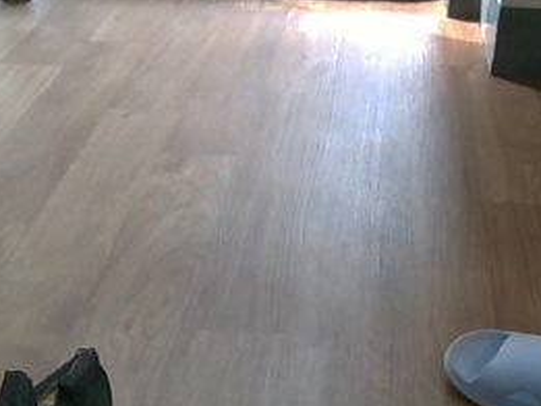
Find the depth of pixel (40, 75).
The depth is 1431 mm.

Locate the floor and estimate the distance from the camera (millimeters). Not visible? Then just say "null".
(222, 237), 987 mm

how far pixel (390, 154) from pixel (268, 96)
Somewhere around 270 mm.

